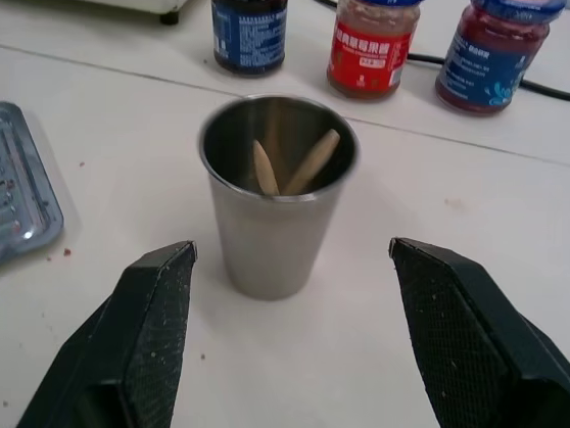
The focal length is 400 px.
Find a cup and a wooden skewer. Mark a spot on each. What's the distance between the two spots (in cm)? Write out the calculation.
Cup: at (271, 235), depth ≈ 16.5 cm
Wooden skewer: at (318, 156), depth ≈ 18.0 cm
Gap in the image plane ≈ 4.1 cm
Depth gap = 18.0 - 16.5 = 1.5 cm
Distance = √(gap in the image plane² + depth gap²) = √(4.1² + 1.5²) = 4.4 cm
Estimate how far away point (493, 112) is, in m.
0.323
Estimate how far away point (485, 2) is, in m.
0.278
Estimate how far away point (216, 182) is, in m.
0.152
